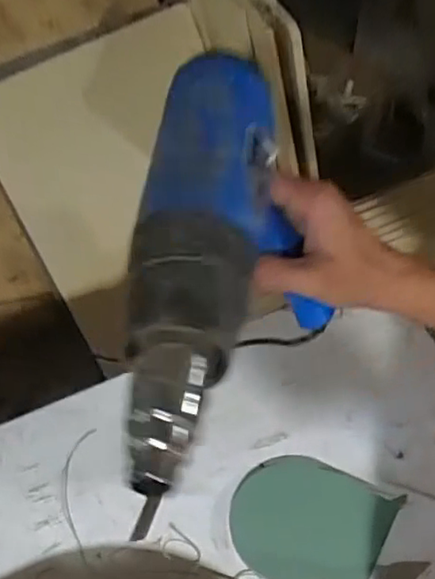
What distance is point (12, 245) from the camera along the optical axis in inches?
68.45

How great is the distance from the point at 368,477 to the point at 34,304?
134.8 centimetres

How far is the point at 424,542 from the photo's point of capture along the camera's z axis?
0.630 meters

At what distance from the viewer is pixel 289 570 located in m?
0.613

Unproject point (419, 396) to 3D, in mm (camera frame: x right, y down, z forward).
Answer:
(261, 141, 761)

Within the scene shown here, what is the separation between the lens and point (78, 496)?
687 millimetres

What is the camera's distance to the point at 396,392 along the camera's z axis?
2.510 feet

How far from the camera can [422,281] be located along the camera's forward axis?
16.76 inches

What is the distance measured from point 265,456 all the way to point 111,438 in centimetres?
20.0

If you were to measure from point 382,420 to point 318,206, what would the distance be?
421 millimetres

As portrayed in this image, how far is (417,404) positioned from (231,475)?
0.848 ft

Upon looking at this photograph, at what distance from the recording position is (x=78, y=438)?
74.9 centimetres

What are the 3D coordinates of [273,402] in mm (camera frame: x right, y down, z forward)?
(73, 148, 757)

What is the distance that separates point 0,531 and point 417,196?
80.2 centimetres

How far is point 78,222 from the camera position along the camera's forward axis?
1.964 m

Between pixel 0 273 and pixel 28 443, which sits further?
pixel 0 273

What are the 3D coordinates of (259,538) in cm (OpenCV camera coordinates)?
(4.7, 27.9, 62.9)

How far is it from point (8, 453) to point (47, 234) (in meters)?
1.268

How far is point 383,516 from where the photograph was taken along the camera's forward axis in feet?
2.140
